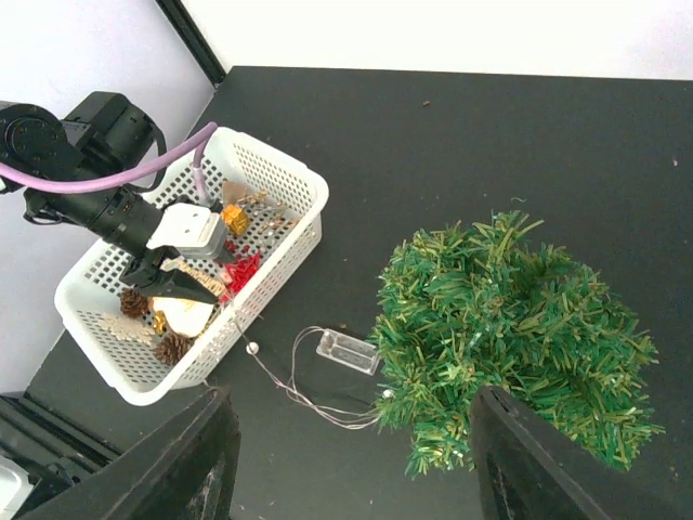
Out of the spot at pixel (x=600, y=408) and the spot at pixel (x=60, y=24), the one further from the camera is the spot at pixel (x=60, y=24).
